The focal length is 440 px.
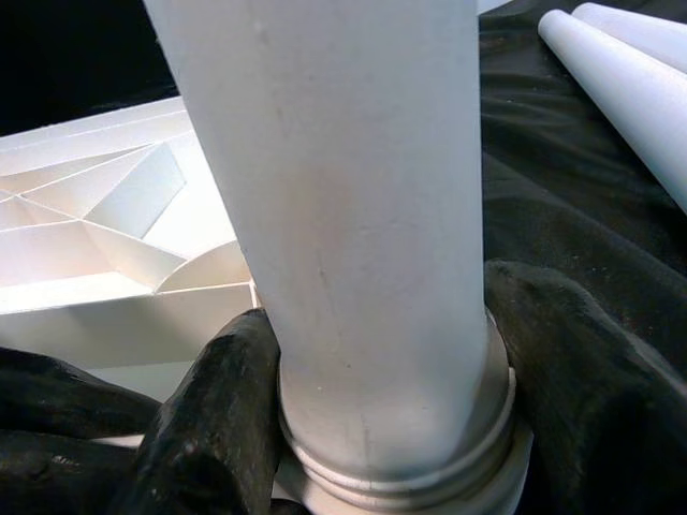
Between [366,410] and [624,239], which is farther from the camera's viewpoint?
[624,239]

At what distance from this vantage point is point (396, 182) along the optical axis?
54 mm

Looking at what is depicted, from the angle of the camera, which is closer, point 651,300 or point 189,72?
point 189,72

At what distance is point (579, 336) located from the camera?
0.063 meters

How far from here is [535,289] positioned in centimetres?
7.4

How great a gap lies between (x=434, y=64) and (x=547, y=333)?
4.3 centimetres

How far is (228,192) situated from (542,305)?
5.2 centimetres

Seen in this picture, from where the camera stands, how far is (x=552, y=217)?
0.197 m

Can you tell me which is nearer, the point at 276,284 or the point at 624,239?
the point at 276,284

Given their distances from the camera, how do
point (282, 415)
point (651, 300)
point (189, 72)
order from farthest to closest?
1. point (651, 300)
2. point (282, 415)
3. point (189, 72)

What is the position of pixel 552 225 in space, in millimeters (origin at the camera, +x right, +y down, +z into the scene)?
(94, -12, 193)

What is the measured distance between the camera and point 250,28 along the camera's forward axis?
0.158 ft

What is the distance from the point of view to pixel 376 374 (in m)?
0.064

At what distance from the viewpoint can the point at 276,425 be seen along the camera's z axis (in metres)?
0.075

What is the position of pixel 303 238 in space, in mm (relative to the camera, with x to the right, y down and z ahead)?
(-5, -2, 57)

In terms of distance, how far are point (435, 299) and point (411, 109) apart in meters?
0.025

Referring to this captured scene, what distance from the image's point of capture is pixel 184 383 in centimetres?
7.1

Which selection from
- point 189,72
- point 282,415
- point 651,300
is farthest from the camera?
point 651,300

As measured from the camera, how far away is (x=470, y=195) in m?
0.059

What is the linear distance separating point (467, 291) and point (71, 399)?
10.7 cm

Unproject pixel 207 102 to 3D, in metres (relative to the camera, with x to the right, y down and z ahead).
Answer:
(-0.017, -0.019, 0.055)

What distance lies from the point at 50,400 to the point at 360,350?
0.312ft

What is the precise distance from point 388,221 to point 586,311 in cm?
3.6
